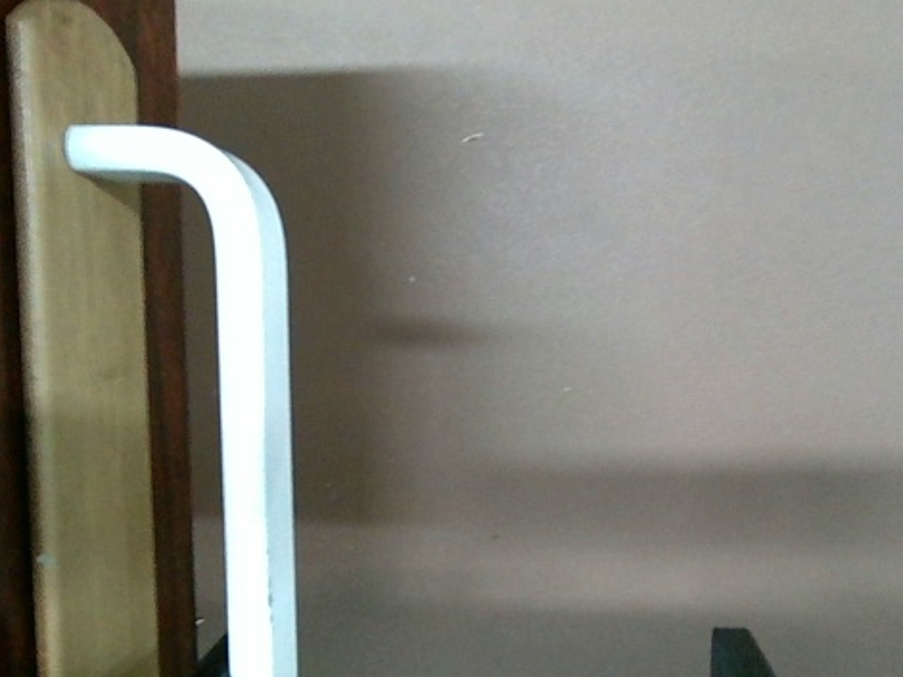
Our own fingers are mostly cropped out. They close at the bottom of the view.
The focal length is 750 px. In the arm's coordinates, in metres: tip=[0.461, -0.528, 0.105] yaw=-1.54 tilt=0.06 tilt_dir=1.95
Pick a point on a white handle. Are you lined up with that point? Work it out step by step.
White handle: pixel (119, 154)
Where the gripper would land: (531, 500)
Error right in the image: about -0.054 m
Error up in the image: about 0.102 m
Image right, in the arm's axes = (cos(yaw), sin(yaw)) = (cos(-1.54), sin(-1.54)) = (0.031, -1.000)
Image up, in the arm's axes = (-sin(yaw), cos(yaw)) = (1.000, 0.031)
Move = error right * image right + error up * image up = -0.054 * (0.031, -1.000) + 0.102 * (1.000, 0.031) = (0.100, 0.057) m
Goal = tip + move = (0.461, -0.528) + (0.100, 0.057) = (0.561, -0.471) m
Distance to move = sqrt(0.100^2 + 0.057^2) = 0.115 m
Lined up (within 0.02 m)? 0.115 >= 0.02, so no
